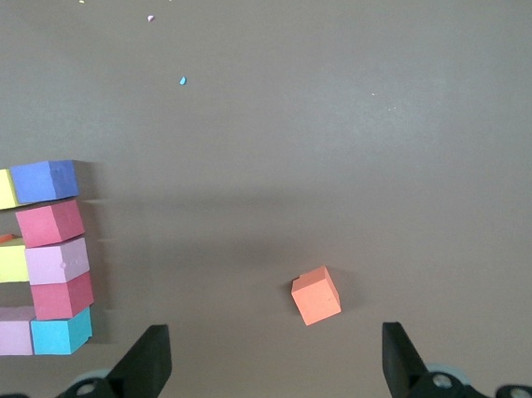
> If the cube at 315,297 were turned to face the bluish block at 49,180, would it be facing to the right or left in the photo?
left
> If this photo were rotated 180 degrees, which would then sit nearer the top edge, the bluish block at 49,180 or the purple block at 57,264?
the purple block
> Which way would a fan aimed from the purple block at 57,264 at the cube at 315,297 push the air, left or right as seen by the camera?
right
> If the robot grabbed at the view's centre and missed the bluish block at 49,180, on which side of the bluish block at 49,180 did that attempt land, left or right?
right
